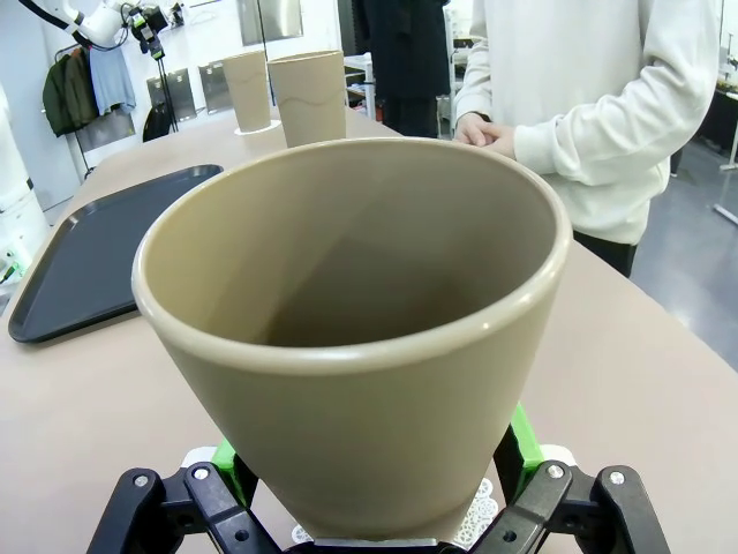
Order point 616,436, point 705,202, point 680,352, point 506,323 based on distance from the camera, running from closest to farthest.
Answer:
point 506,323 → point 616,436 → point 680,352 → point 705,202

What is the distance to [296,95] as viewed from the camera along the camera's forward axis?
0.409m

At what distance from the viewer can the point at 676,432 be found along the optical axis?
184 millimetres

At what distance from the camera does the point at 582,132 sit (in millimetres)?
443

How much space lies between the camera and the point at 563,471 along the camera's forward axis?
0.289 feet

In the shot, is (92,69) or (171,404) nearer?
(171,404)

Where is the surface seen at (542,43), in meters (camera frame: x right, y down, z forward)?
(0.232, -0.337, 0.476)

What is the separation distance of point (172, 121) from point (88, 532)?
13.170 feet

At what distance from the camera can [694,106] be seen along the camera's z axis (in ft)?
1.174

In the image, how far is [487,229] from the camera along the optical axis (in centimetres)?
10.2

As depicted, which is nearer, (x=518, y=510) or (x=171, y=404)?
(x=518, y=510)

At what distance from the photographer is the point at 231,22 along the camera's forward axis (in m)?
3.108

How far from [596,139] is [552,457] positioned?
0.461m

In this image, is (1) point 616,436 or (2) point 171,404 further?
(2) point 171,404

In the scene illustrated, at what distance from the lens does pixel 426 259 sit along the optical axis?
0.120 m

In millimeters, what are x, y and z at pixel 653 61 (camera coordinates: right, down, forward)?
(350, -284, 386)

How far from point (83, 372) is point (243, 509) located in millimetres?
274

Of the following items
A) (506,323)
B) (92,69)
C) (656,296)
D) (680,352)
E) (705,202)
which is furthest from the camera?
(92,69)

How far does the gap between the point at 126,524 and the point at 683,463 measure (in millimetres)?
246

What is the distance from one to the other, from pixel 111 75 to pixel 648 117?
13.294ft

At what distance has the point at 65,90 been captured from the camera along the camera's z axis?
2625 millimetres

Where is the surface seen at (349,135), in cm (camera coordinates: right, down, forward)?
(-4.0, -24.6, 64.7)

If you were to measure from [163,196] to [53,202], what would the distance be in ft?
13.237
